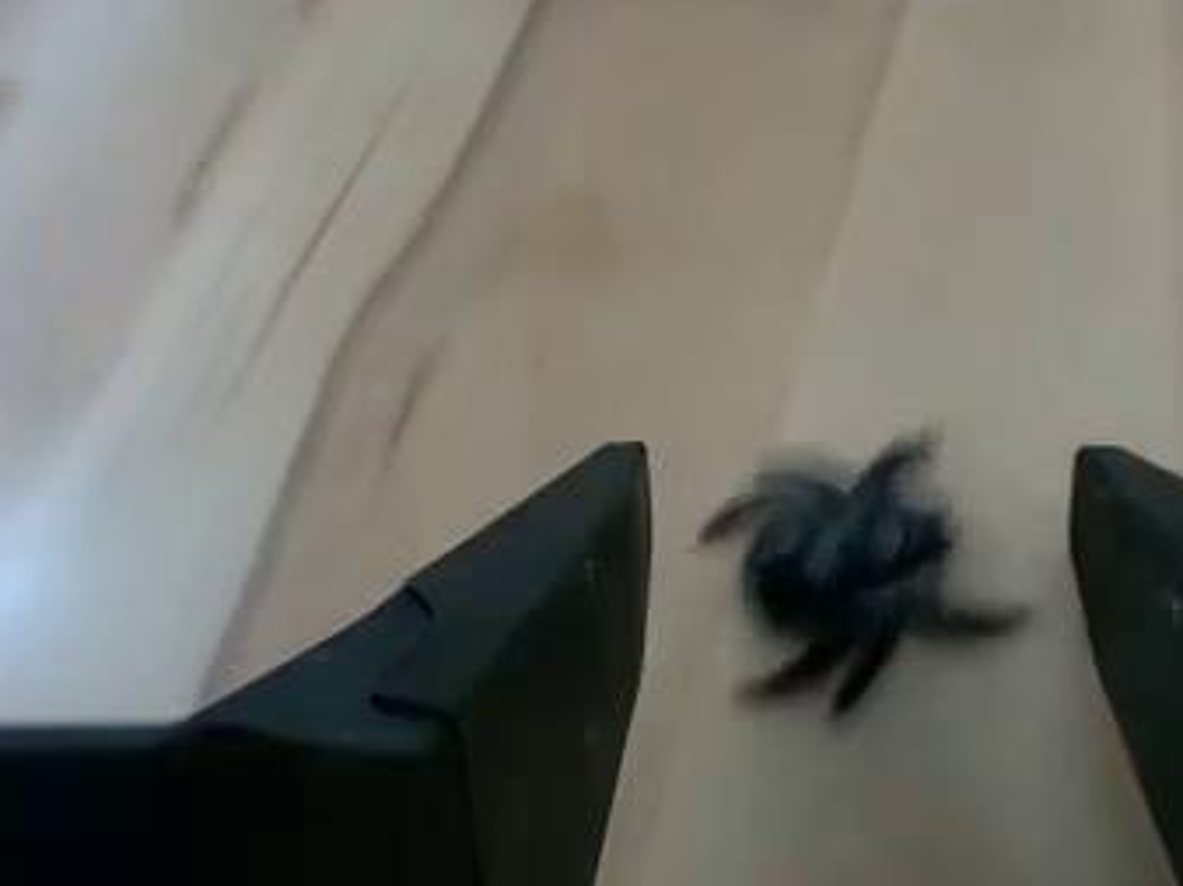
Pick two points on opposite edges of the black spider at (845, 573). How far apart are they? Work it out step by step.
True size ≈ 2.2 cm
Opposite edges: (793, 468), (887, 656)
Size in the image = √((887 - 793)² + (656 - 468)²) = 210 px
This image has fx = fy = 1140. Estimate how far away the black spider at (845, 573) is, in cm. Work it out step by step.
Depth = focal length · true size / size in the image = 1140 · 2.2 / 210 = 11.9 cm
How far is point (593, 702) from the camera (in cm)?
8.3
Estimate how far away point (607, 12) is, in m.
0.163
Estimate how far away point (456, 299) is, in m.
0.141
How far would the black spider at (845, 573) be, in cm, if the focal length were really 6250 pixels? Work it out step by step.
Depth = focal length · true size / size in the image = 6250 · 2.2 / 210 = 65.5 cm
